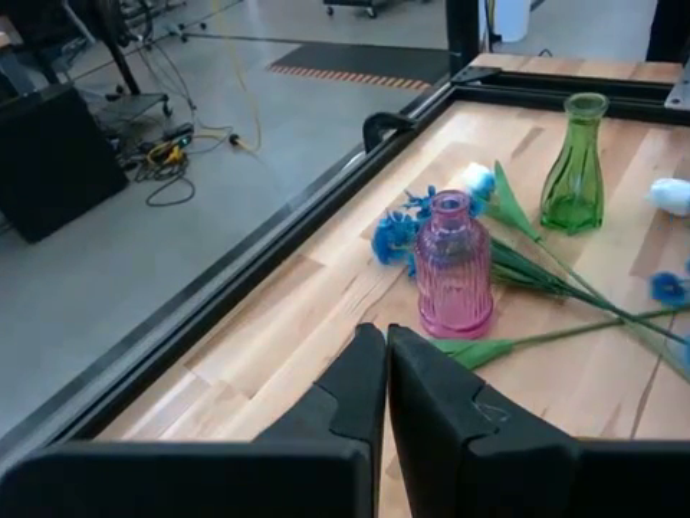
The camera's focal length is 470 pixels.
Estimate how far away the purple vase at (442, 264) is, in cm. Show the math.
Actual size ≈ 5.5 cm
Endpoints: (417, 266), (489, 263)
Size in pixels = √((489 − 417)² + (266 − 263)²) = 72 px
Depth = focal length × actual size ÷ size in pixels = 470 × 5.5 ÷ 72 = 35.9 cm
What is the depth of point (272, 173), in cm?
242.2
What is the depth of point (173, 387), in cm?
42.9
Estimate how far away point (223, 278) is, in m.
0.500
